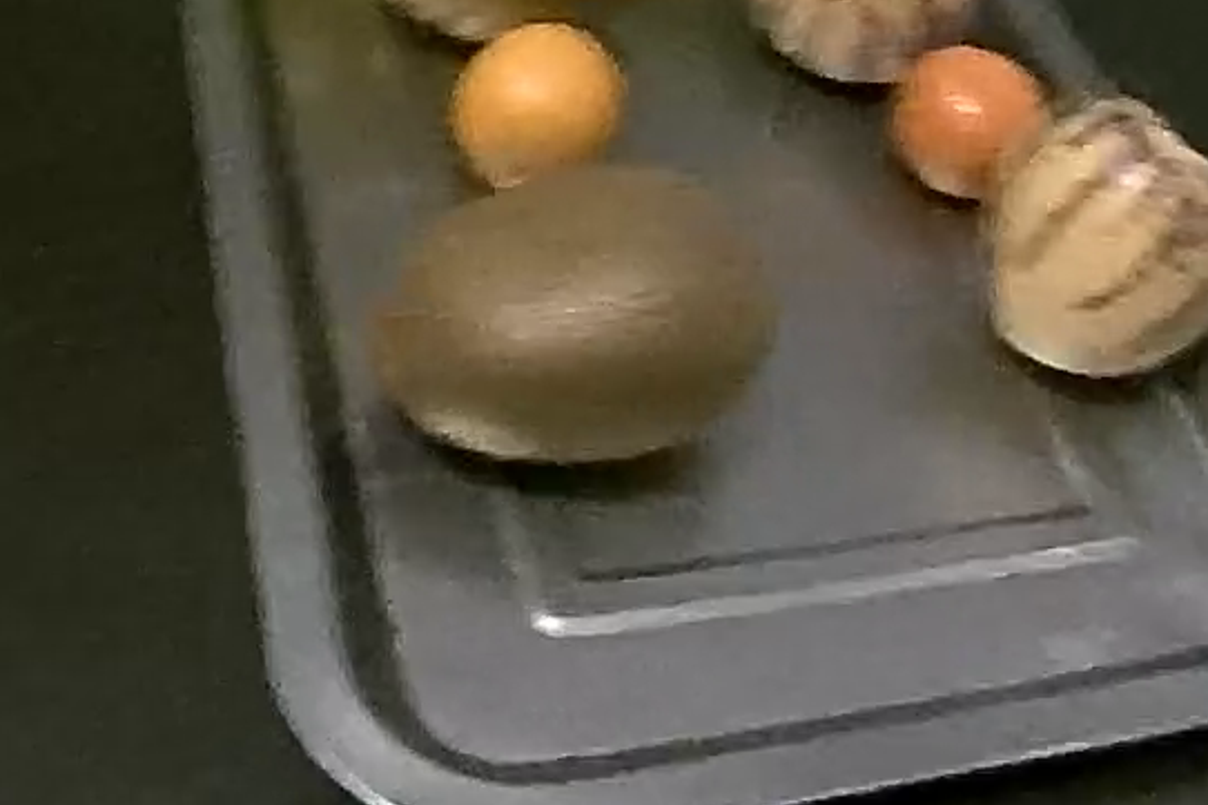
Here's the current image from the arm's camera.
Measured from the camera's view, what's the offset of the metal tray @ x=870, y=681 from the striped melon @ x=1117, y=233 in left/right, up/down and forward/back? Answer in m. -> 0.054 to the left, then 0.081 down, then 0.016 back
Is the large brown fruit @ x=567, y=313 too wide to grasp if the fingers open to 0.035 m? -> yes
The large brown fruit @ x=567, y=313 won't move. To reach it, does the metal tray @ x=870, y=681 go up or down in the image? -> up
Which side is the metal tray @ x=870, y=681 on compared to the large brown fruit @ x=567, y=313 in the image, right or left? -> right
